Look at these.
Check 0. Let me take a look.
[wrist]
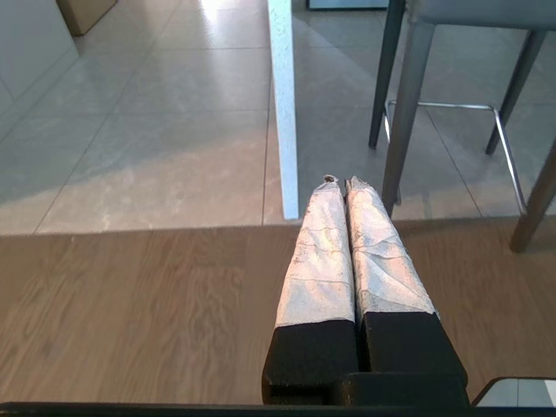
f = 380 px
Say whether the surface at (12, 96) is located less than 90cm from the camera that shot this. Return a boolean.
False
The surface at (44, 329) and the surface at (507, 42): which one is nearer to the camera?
The surface at (44, 329).
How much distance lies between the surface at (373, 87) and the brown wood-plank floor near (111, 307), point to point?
About 127.0cm.
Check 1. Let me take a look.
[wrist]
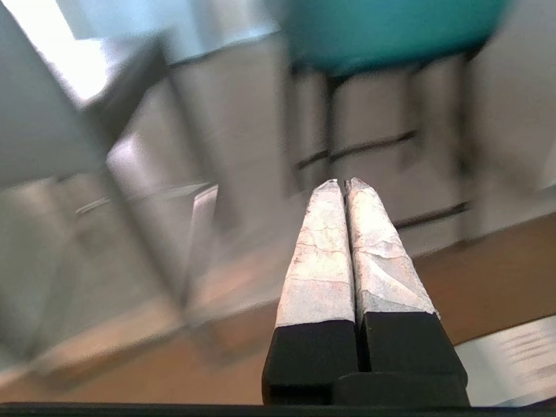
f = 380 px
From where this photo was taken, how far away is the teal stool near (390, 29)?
About 53.8cm.
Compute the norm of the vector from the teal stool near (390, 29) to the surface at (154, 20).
About 182.8cm.
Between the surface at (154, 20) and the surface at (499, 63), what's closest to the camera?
The surface at (499, 63).
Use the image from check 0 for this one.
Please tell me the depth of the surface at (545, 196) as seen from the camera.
About 79.0cm.
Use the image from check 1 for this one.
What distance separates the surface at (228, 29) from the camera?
About 222.7cm.
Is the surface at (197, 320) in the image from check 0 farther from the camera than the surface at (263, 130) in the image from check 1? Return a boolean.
False
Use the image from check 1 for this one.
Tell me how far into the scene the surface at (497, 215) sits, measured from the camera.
About 102.3cm.
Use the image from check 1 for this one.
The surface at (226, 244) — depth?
About 112.0cm.
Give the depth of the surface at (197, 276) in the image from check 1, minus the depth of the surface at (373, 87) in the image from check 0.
-51.4cm.
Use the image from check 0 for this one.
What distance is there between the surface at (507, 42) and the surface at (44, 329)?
About 223.3cm.
